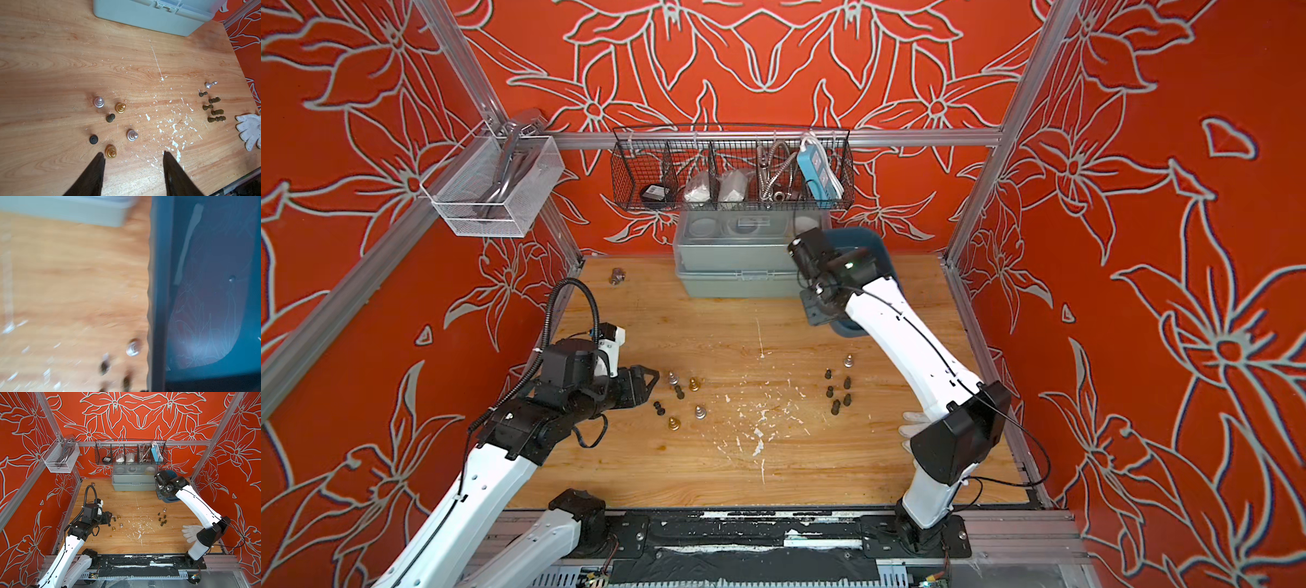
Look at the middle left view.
> Find the real distance, not the image one, between the surface at (121, 214) and the surface at (94, 334). Measure in centimeters. Reply in plain English.
The straight-line distance between the surface at (121, 214) and the surface at (94, 334) is 20.5 centimeters.
> Less than 50 centimeters between the lens and the surface at (139, 250)? (Y/N)
Y
> How far off is the surface at (98, 390) from the surface at (74, 223)? Measure in centimeters. Reply in plain English.
In the real scene, the surface at (74, 223) and the surface at (98, 390) are separated by 29.6 centimeters, point to point.
> What's nearer the camera in this picture, the surface at (121, 214) or the surface at (74, 223)? Reply in plain English.
From the camera's viewpoint, the closer of the surface at (121, 214) and the surface at (74, 223) is the surface at (121, 214).
> How far off is the surface at (94, 334) from whoever took this picture? Measure in centimeters. Reply in plain English.
Seen from the camera, the surface at (94, 334) lies at a depth of 34.4 centimeters.
> What's the depth to the surface at (98, 390)? Measure in centimeters. Reply in plain English.
From where the picture was taken, the surface at (98, 390) is about 33.7 centimeters away.
> Estimate the camera's range to the surface at (42, 216). Measure in centimeters. Reply in plain English.
Relative to the camera, the surface at (42, 216) sits at a depth of 35.4 centimeters.
> Please report the distance between the lens and the surface at (49, 235). Measure in centimeters. Reply in plain English.
Relative to the camera, the surface at (49, 235) sits at a depth of 35.4 centimeters.
